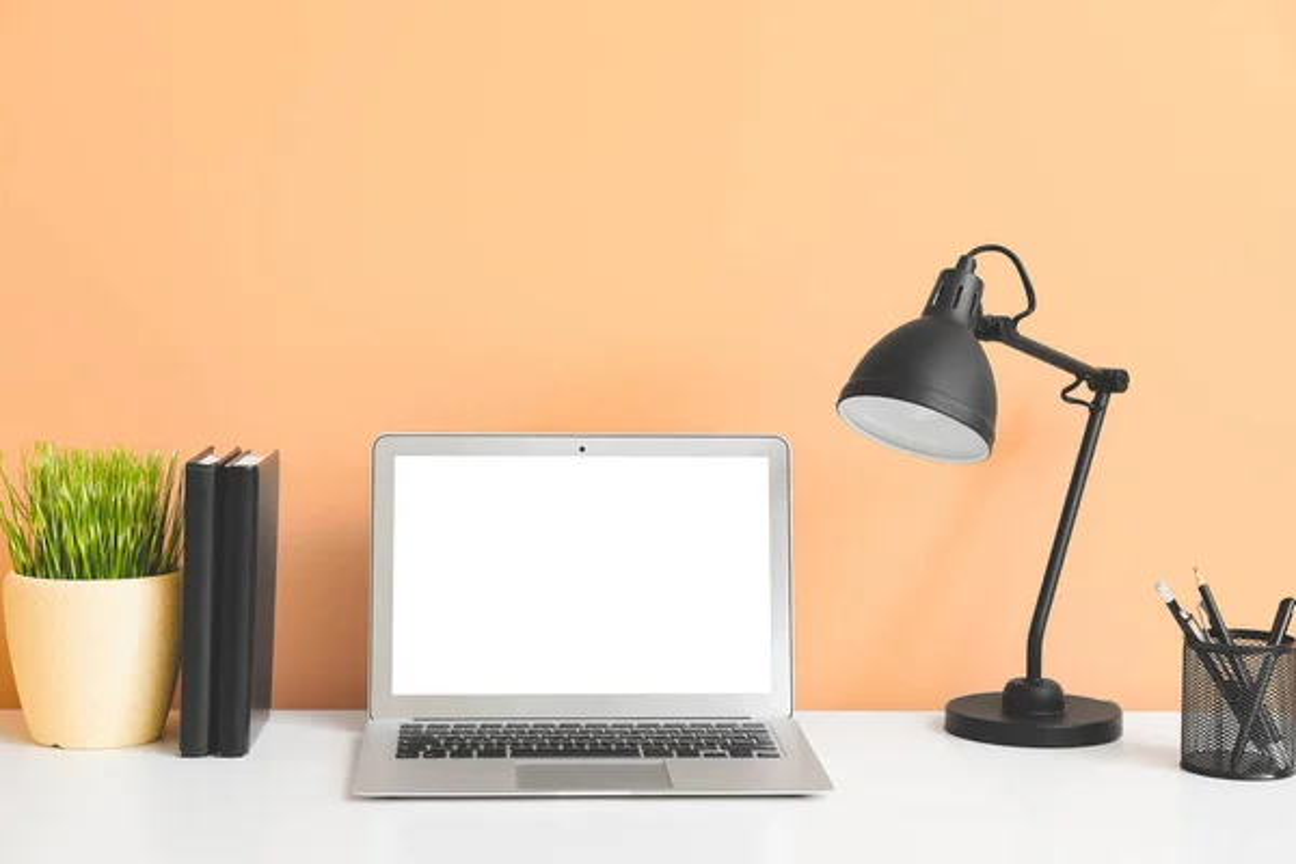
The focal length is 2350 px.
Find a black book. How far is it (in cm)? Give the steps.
Position in the image: (247, 601)
Edge pixels: (238, 754), (253, 454)
Apparent size = √((253 - 238)² + (754 - 454)²) = 300 px
True size ≈ 22.3 cm
Depth = focal length · true size / apparent size = 2350 · 22.3 / 300 = 174.7 cm
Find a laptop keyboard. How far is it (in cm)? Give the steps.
Position in the image: (586, 744)
Edge pixels: (400, 744), (776, 748)
Apparent size = √((776 - 400)² + (748 - 744)²) = 376 px
True size ≈ 27.9 cm
Depth = focal length · true size / apparent size = 2350 · 27.9 / 376 = 174.4 cm
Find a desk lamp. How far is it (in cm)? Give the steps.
Position in the image: (960, 426)
Edge pixels: (942, 271), (1050, 746)
Apparent size = √((1050 - 942)² + (746 - 271)²) = 487 px
True size ≈ 36.9 cm
Depth = focal length · true size / apparent size = 2350 · 36.9 / 487 = 178.1 cm
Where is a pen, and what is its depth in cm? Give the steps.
Position in the image: (1264, 685)
Edge pixels: (1236, 770), (1288, 597)
Apparent size = √((1288 - 1236)² + (770 - 597)²) = 181 px
True size ≈ 13.4 cm
Depth = focal length · true size / apparent size = 2350 · 13.4 / 181 = 174.0 cm
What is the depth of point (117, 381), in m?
1.924
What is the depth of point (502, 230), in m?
1.931
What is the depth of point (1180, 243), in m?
1.946
